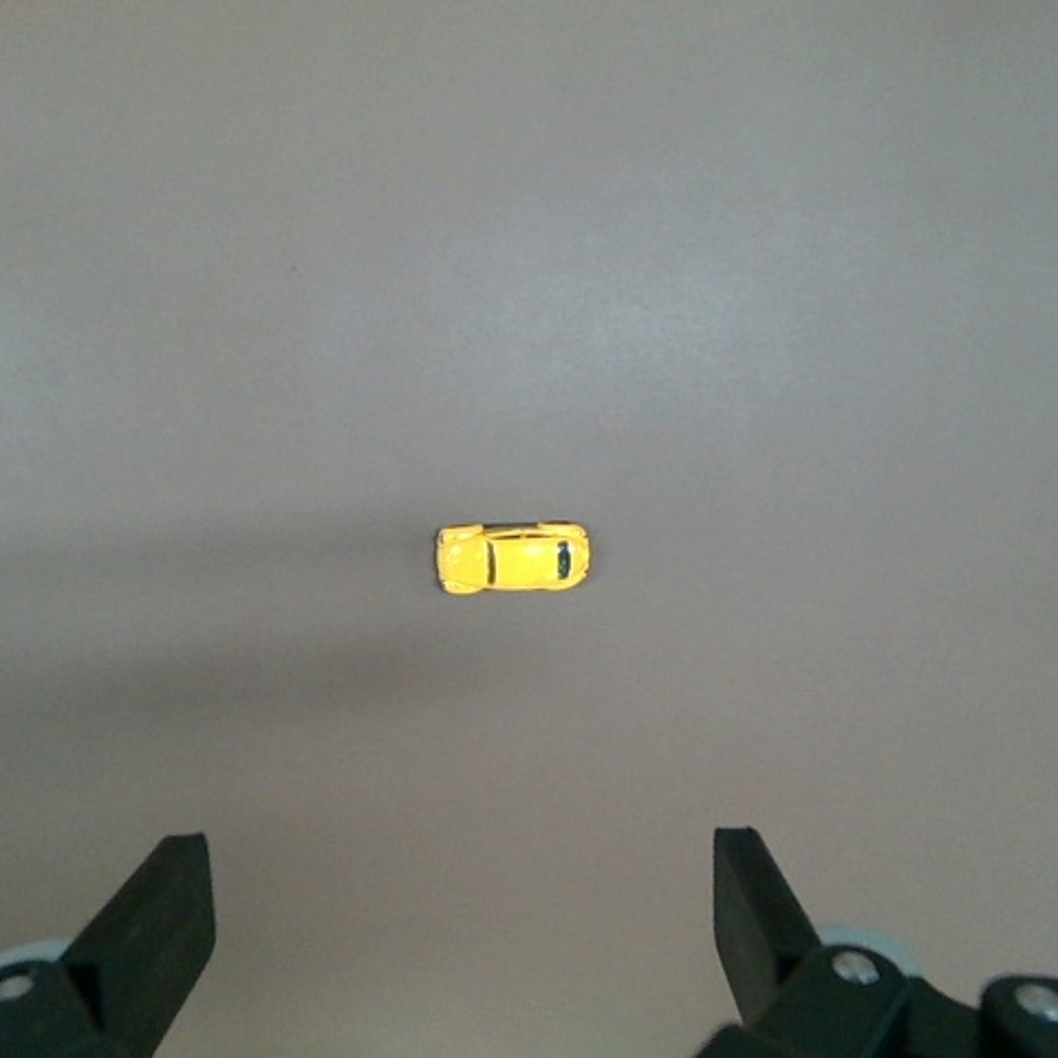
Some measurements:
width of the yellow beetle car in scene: 1.7 in
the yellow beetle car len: 4.2 in
